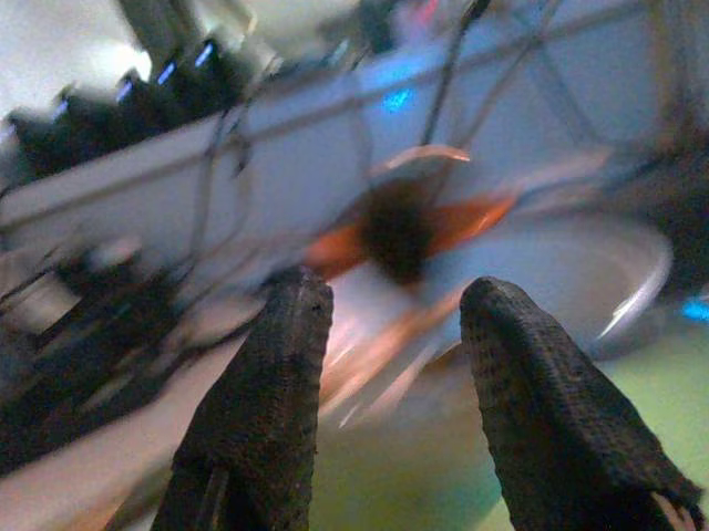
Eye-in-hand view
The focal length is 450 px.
1. How far into the scene is point (x=78, y=424), counting from the camera?
34.1 cm.
2. depth from camera for point (x=137, y=103)
61.7 cm.
3. Find the distance between point (x=121, y=305) and the camera.
51.5 cm.
4. At what distance from the camera does point (x=130, y=510) appear?
23.7 cm.
5. Estimate the distance between the camera and point (x=78, y=403).
34.4 cm.
6. If you measured straight from point (x=643, y=41) to point (x=78, y=403) with a ruler, what would you get?
68.5 cm.
